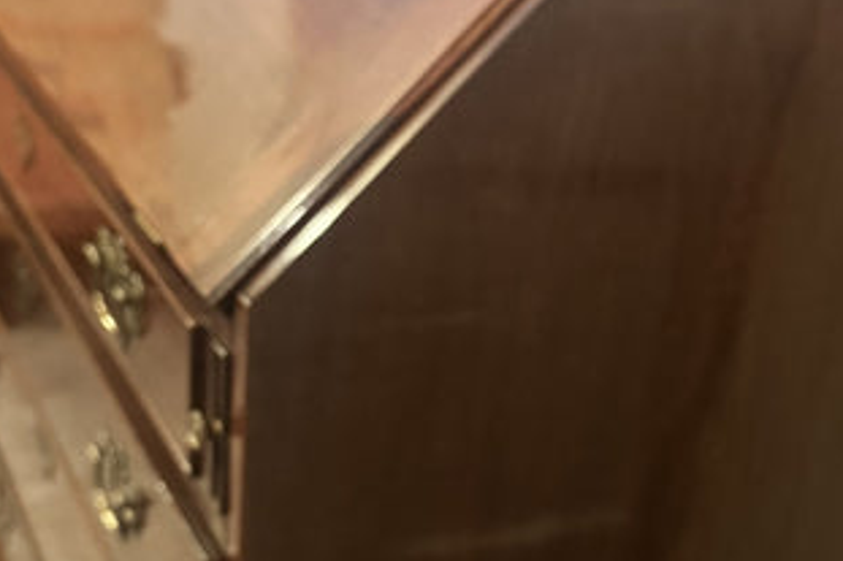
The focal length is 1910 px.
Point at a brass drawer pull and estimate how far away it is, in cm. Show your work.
Position in the image: (115, 285)
Opposite edges: (98, 229), (131, 342)
Size in the image = sqrt((131 - 98)^2 + (342 - 229)^2) = 118 px
Physical size: about 7.7 cm
Distance from the camera = focal length * physical size / size in the image = 1910 * 7.7 / 118 = 124.6 cm
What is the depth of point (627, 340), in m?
1.167
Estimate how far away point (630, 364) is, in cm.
117.8
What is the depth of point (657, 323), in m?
1.173
